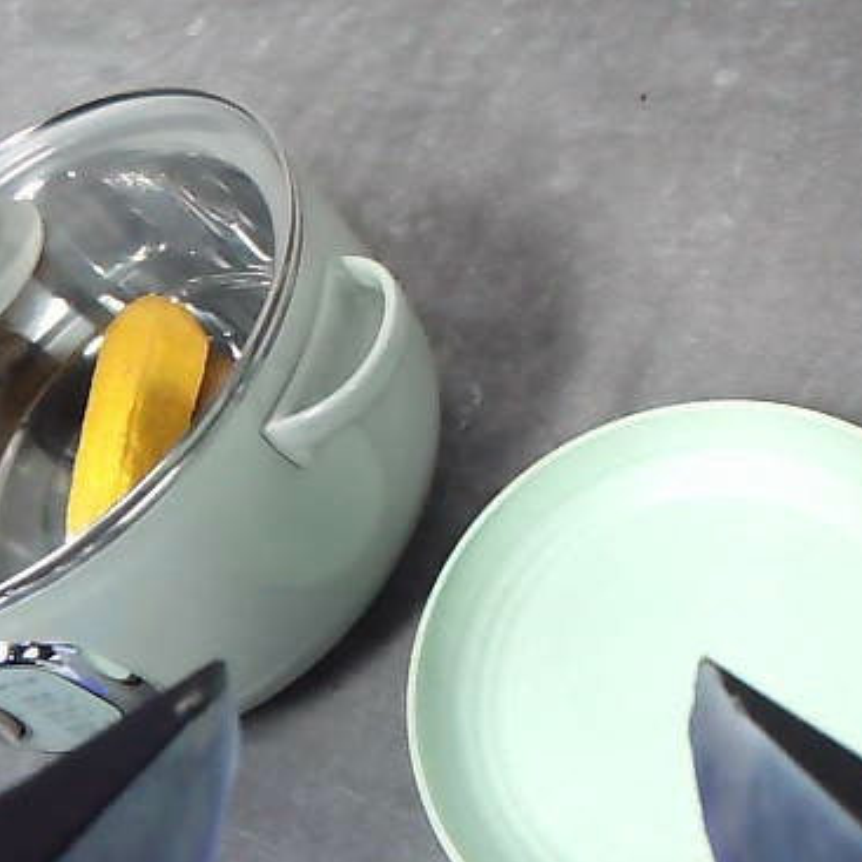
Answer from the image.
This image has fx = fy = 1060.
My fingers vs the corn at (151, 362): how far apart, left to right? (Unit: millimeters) Left: 131 millimeters
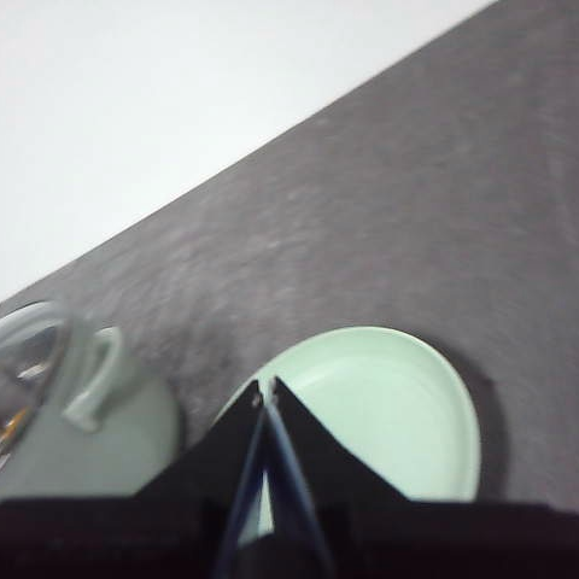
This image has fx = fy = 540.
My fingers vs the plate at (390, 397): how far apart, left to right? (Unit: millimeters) Right: 80 millimeters
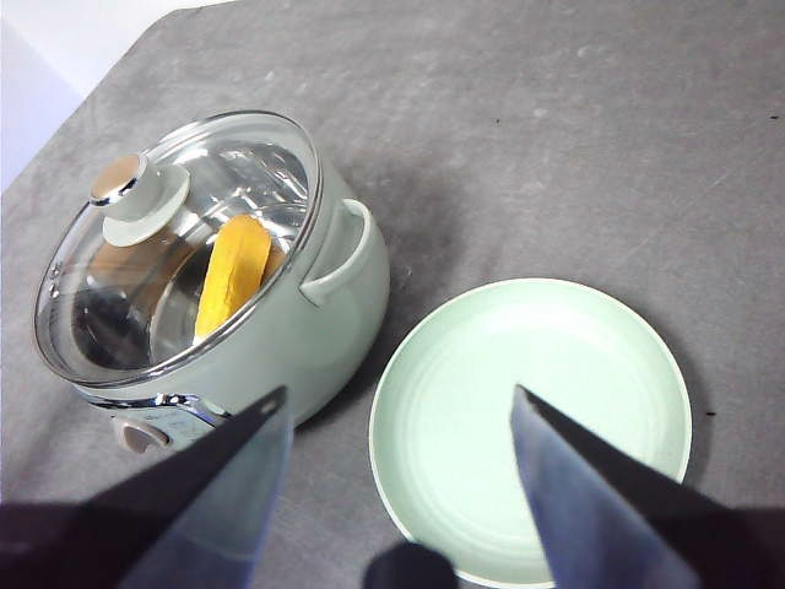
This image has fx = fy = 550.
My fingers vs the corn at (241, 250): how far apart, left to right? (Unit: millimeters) Left: 130 millimeters
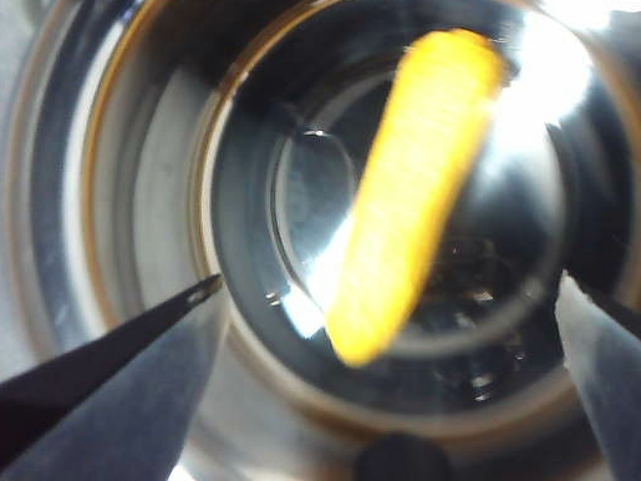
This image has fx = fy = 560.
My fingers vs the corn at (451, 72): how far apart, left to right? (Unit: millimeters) Right: 22 millimeters
